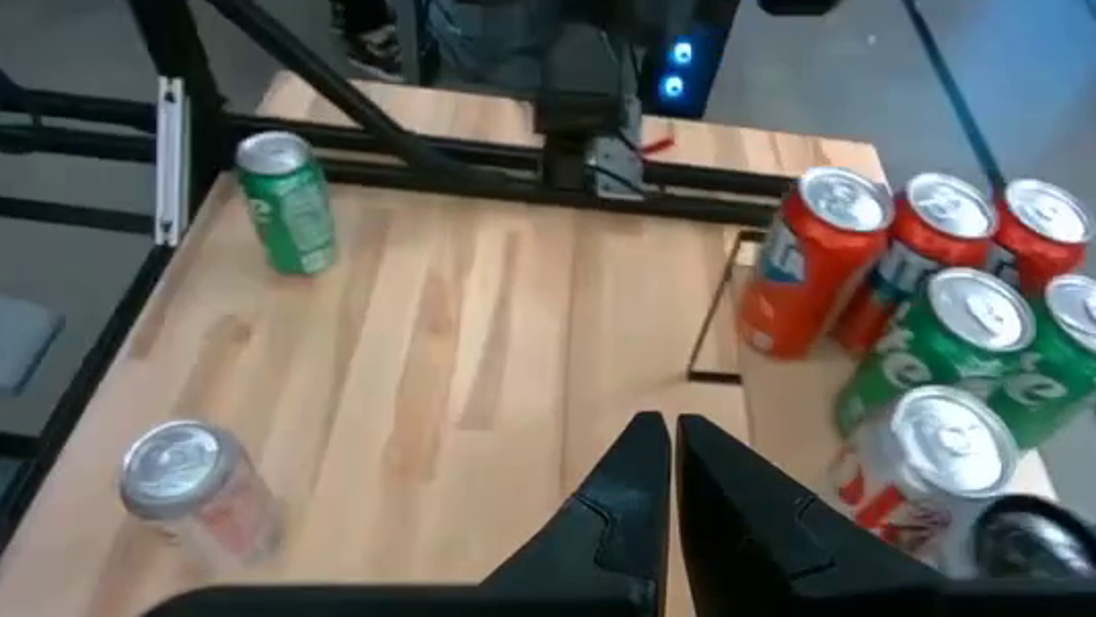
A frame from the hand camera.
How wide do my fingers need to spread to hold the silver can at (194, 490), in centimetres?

~6.3 centimetres.

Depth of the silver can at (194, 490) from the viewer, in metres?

~0.376 metres.

